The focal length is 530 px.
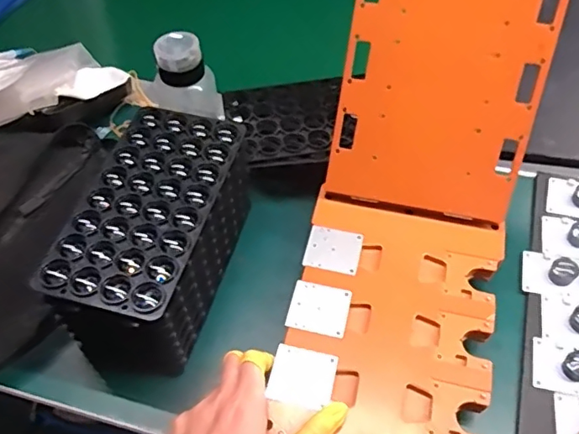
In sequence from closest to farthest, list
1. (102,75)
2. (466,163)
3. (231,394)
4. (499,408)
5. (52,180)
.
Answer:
(231,394), (499,408), (466,163), (52,180), (102,75)

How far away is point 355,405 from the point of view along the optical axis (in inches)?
15.28

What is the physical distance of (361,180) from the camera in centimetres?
48.8

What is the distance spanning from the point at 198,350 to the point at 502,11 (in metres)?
0.37

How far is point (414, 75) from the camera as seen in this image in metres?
0.46

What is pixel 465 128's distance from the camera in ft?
1.51

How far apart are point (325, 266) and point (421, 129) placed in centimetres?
14.4

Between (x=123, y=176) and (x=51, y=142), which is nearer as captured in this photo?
(x=123, y=176)

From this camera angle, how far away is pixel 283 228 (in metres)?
0.52

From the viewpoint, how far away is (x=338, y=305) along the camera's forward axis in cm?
43.7

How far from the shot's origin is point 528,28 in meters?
0.43

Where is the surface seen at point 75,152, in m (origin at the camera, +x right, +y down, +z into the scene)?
(-0.218, -0.064, 0.541)

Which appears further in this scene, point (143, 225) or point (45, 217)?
point (45, 217)

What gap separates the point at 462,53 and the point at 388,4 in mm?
72

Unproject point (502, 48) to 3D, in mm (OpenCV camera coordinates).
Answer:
(169, -133, 439)

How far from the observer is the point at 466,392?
1.290ft

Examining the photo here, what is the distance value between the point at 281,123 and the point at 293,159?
4.0 centimetres

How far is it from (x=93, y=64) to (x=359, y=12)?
0.34m

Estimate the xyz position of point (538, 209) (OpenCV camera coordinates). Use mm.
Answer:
(243, -6, 529)

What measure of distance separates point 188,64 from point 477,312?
34.5 cm

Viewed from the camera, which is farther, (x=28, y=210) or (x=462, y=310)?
(x=28, y=210)

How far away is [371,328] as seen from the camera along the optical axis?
16.75 inches

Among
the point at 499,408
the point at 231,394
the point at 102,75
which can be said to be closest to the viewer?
the point at 231,394
